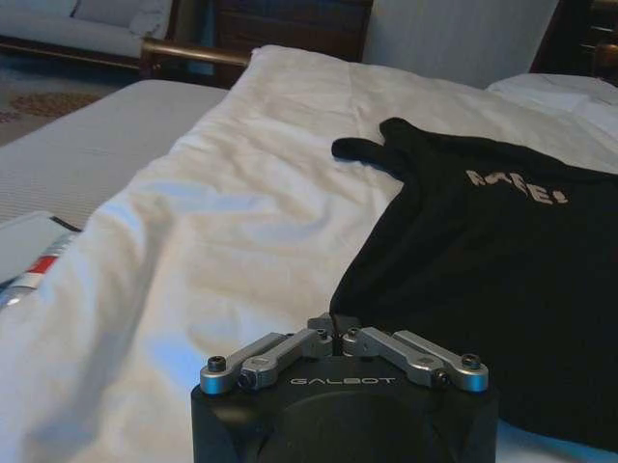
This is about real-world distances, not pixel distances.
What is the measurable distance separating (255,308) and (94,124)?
3.211 ft

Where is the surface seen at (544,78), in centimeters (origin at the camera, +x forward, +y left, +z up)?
(156.2, -96.3, 65.4)

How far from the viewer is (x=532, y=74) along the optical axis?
5.335 feet

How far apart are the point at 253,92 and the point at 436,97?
564mm

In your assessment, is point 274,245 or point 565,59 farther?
point 565,59

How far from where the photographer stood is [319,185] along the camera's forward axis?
48.3 centimetres

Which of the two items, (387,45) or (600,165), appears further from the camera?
(387,45)

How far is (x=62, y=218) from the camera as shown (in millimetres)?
643

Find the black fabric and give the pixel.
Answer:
(483, 261)

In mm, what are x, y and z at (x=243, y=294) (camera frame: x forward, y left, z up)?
(321, 57, -49)

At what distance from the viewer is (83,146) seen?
90.6 cm

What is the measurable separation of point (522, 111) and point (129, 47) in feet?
8.826

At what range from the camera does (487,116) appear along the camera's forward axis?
3.390ft

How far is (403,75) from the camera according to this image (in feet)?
4.559

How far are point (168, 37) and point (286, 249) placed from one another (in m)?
2.846

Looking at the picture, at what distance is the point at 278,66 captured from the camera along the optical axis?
125.8 centimetres

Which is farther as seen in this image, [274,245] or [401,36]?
[401,36]

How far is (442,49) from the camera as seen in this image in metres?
3.332
